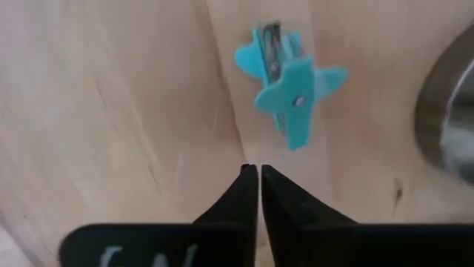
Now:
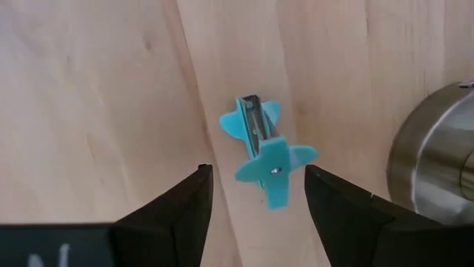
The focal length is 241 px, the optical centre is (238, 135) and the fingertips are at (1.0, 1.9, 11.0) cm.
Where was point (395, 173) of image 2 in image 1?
[423, 121]
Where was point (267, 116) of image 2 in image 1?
[291, 38]
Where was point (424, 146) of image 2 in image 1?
[457, 90]
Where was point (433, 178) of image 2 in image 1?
[466, 123]
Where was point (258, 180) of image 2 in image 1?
[276, 116]
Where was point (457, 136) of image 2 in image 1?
out of view
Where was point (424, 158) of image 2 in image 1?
[457, 104]
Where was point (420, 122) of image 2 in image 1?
[456, 60]
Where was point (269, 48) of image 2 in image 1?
out of view
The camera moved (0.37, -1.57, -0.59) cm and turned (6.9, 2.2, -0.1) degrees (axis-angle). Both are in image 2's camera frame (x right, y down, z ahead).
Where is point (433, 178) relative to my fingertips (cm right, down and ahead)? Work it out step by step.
Same point in image 1: (466, 123)
Lens distortion: small
Corrected for the turn = (466, 123) rotated by (-6.9, -2.2, 0.1) degrees = (449, 152)
Disparity in y = 152 − 178 = -26 px
Pixels from centre = 152 − 135 = 17 px
Depth = (focal length × move down − pixels from centre × move ahead) / disparity = (241 × (-1.57) − 17 × (-0.59)) / (-26) = (-378.37 − (-10.03)) / (-26) = -368.34 / (-26) = 14.2 cm
Right of the camera ≈ 11.7 cm
Down from the camera ≈ 2.5 cm
Offset = (right, down, depth) − fingertips = (11.7, 2.5, 14.2) − (1.0, 1.9, 11.0) = (10.7, 0.6, 3.2) cm
If I closed now, would that point be between the fingertips? no
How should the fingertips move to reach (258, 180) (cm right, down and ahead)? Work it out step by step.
Same point in image 1: (276, 116)
Lens distortion: small
Corrected for the turn = (276, 116) rotated by (-6.9, -2.2, 0.1) degrees = (266, 145)
Disparity in y = 145 − 180 = -35 px
Pixels from centre = 145 − 135 = 10 px
Depth = (focal length × move down − pixels from centre × move ahead) / disparity = (241 × (-1.57) − 10 × (-0.59)) / (-35) = (-378.37 − (-5.9)) / (-35) = -372.47 / (-35) = 10.6 cm
Right of the camera = (x − centre x) × depth / focal length = (258 − 238) × 10.6 / 241 = 0.9 cm
Down from the camera = (y − centre y) × depth / focal length = (180 − 135) × 10.6 / 241 = 2.0 cm
Offset = (right, down, depth) − fingertips = (0.9, 2.0, 10.6) − (1.0, 1.9, 11.0) = (-0.1, 0.1, -0.4) cm
If I closed now, would that point be between the fingertips? yes
